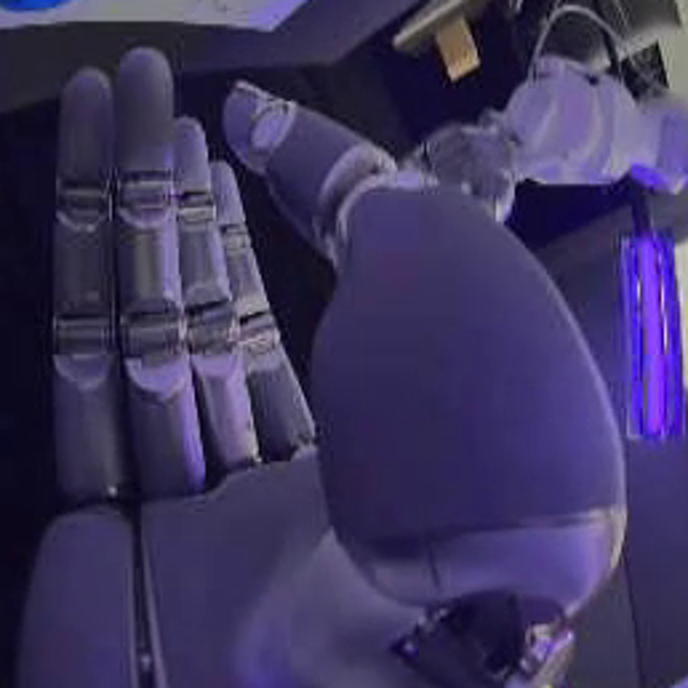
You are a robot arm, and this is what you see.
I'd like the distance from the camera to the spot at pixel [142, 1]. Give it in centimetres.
roughly 16.5 centimetres
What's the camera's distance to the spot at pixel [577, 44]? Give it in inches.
roughly 42.5 inches
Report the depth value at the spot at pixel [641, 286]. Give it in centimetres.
roughly 64.7 centimetres
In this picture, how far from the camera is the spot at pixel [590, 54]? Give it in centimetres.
roughly 104.8 centimetres
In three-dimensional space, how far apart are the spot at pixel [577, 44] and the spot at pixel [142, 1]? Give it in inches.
roughly 64.1 inches
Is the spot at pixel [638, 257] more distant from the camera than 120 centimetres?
nope
